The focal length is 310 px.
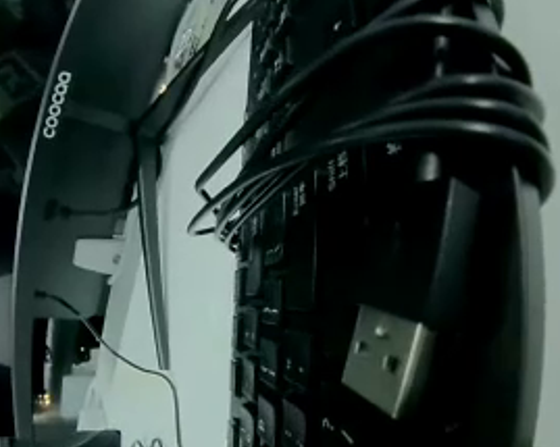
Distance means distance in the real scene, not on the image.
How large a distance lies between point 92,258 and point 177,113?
0.199m

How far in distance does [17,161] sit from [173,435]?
0.230 meters

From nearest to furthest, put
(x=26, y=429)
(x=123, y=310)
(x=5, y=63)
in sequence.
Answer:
1. (x=5, y=63)
2. (x=26, y=429)
3. (x=123, y=310)

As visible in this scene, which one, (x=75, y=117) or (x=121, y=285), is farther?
(x=121, y=285)

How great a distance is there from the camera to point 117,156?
0.292 metres

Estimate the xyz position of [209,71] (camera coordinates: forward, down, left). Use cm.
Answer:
(25.4, -12.9, 5.8)

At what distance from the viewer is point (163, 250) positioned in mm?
260

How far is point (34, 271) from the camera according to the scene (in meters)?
0.193

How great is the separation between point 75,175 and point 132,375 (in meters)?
0.208

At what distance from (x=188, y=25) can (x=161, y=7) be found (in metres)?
0.039

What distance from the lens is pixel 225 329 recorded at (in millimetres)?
175

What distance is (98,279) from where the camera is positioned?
356 millimetres

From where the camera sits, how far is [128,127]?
28.4 centimetres

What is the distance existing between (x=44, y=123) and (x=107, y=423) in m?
0.388

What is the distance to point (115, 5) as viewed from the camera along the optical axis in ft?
0.717

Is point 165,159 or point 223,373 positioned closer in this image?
point 223,373

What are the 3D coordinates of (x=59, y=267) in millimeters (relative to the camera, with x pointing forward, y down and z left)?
(286, 40, 233)

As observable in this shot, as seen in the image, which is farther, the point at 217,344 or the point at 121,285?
the point at 121,285

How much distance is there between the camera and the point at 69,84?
0.174 m

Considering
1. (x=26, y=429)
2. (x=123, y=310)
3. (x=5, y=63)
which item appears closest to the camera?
(x=5, y=63)

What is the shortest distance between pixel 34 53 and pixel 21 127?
0.155ft

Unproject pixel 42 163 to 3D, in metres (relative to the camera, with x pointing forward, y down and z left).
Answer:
(0.179, -0.045, 0.156)

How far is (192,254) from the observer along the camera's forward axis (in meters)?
0.220
